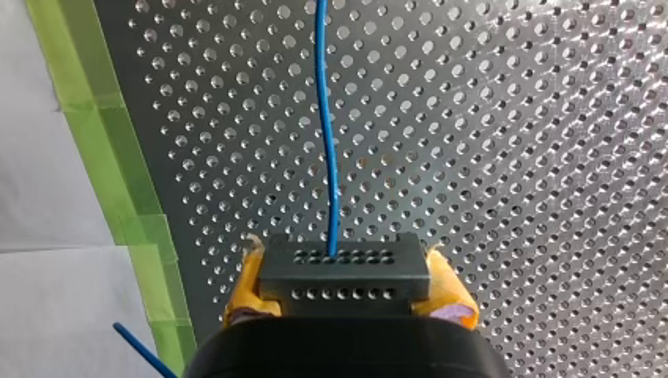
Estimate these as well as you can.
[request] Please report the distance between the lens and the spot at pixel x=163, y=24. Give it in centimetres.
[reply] 34.6 cm
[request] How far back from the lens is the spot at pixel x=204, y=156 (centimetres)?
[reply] 38.3 cm
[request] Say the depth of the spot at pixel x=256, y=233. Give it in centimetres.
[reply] 40.9 cm
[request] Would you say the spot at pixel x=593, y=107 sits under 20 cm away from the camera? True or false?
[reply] false
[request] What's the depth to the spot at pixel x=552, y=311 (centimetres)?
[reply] 43.3 cm
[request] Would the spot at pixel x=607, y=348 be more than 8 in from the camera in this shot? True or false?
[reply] true
